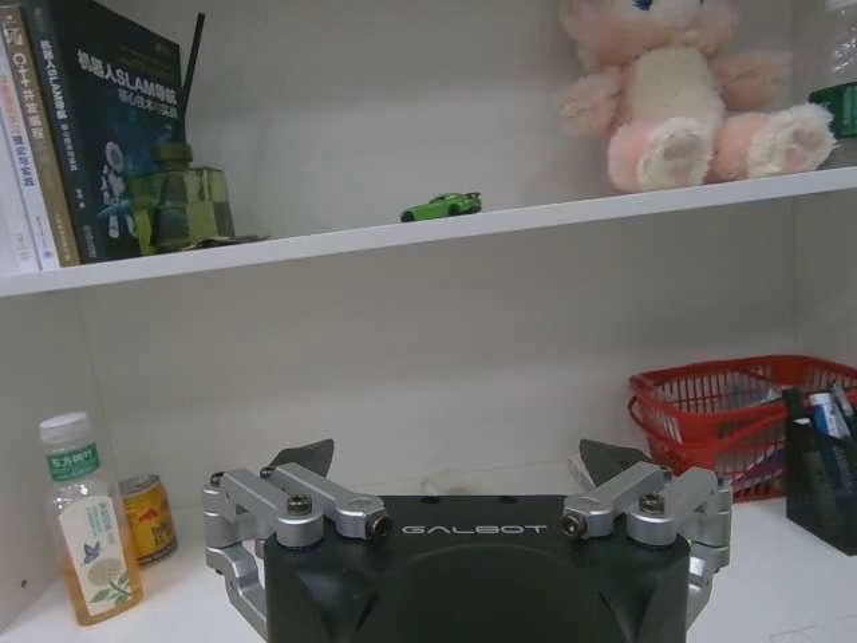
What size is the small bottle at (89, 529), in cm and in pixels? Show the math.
Actual size ≈ 20.7 cm
Opposite edges: (61, 415), (112, 617)
Size in the image = √((112 − 61)² + (617 − 415)²) = 208 px
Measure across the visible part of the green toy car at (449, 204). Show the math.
Actual size ≈ 7.6 cm
Opposite edges: (404, 211), (479, 201)
Size in the image = √((479 − 404)² + (211 − 201)²) = 76 px
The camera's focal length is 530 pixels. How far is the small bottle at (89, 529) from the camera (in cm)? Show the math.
Depth = focal length × actual size / size in the image = 530 × 20.7 / 208 = 52.7 cm
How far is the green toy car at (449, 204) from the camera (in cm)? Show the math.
Depth = focal length × actual size / size in the image = 530 × 7.6 / 76 = 53.0 cm
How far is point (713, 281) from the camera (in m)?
0.71
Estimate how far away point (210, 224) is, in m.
0.56
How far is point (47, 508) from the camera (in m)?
0.50
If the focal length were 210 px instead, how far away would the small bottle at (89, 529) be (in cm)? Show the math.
Depth = focal length × actual size / size in the image = 210 × 20.7 / 208 = 20.9 cm
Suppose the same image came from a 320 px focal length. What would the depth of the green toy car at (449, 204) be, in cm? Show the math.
Depth = focal length × actual size / size in the image = 320 × 7.6 / 76 = 32.0 cm
